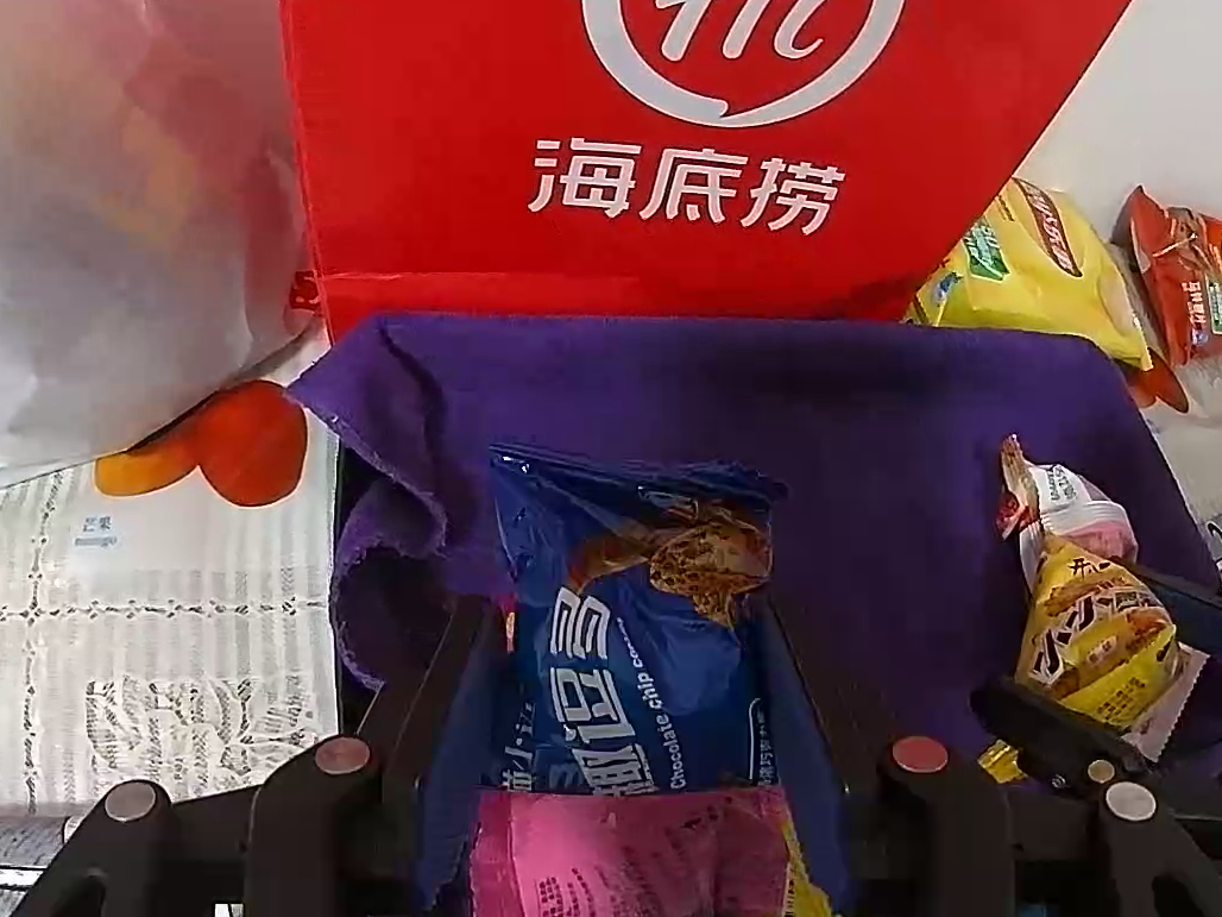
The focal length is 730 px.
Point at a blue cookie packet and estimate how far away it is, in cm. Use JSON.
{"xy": [642, 652], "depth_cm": 10.6}
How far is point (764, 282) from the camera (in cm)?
24.4
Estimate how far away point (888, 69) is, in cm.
17.6
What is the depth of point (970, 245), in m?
0.294
